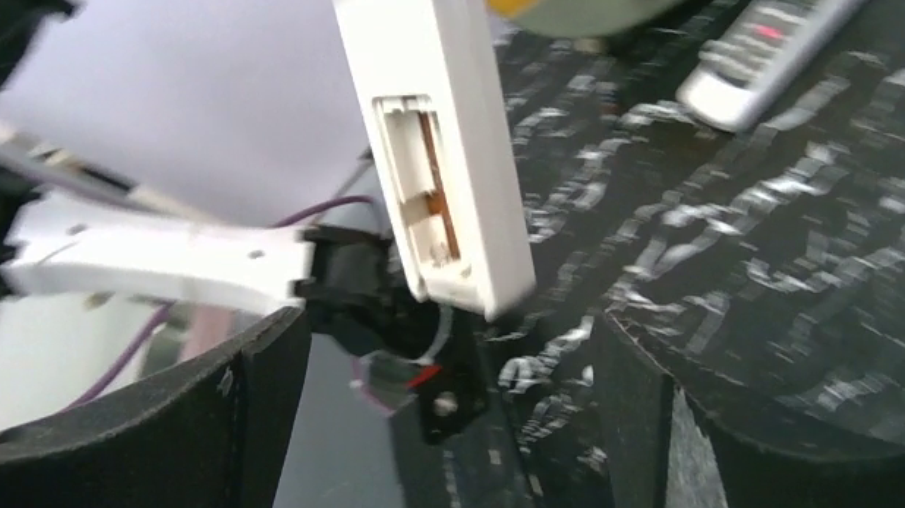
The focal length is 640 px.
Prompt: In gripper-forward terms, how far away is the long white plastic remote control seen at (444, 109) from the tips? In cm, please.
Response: It's 4.0 centimeters.

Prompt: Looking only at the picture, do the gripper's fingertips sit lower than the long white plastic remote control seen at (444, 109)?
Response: Yes.

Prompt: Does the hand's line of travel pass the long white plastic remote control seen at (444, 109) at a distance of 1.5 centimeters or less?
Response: No

